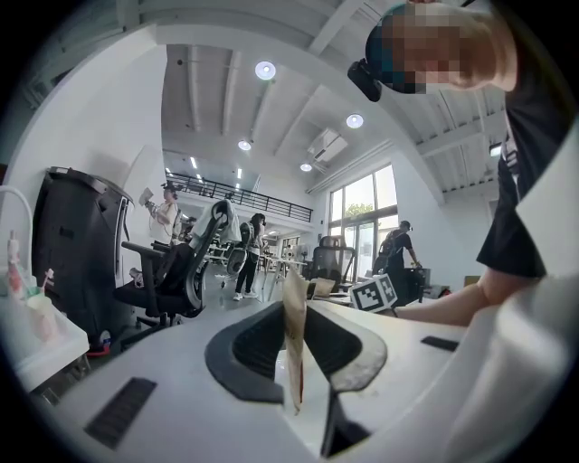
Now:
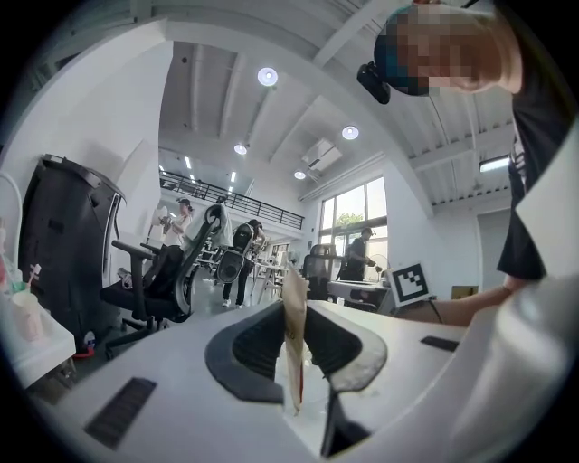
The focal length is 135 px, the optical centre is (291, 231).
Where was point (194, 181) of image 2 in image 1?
[201, 180]
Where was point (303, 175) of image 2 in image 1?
[309, 167]
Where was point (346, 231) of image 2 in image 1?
[356, 222]
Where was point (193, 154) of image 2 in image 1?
[197, 153]
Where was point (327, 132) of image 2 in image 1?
[330, 122]
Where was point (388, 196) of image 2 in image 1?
[397, 184]
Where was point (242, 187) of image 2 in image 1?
[248, 183]
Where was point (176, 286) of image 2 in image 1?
[187, 282]
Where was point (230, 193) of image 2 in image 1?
[237, 189]
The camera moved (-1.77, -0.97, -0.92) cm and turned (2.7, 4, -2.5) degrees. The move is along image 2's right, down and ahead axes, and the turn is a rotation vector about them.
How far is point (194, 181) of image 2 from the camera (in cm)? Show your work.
In image 1: (201, 180)
Lens distortion: too large to triangulate
Depth ≈ 519.0 cm
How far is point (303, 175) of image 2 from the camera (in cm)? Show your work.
In image 1: (309, 167)
Lens distortion: small
With the camera's turn undone = (309, 167) rotated by (-2.7, -4, 2.5) degrees = (302, 176)
Shift in x = 302 - 303 = -1 px, too small to triangulate
Depth ≈ 569.9 cm
